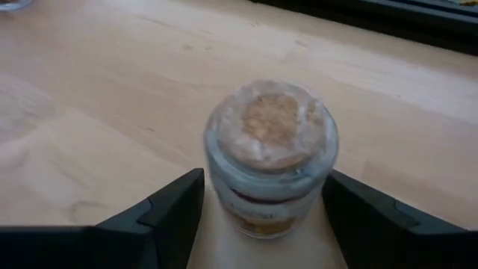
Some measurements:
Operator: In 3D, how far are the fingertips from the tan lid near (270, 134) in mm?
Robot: 47 millimetres.
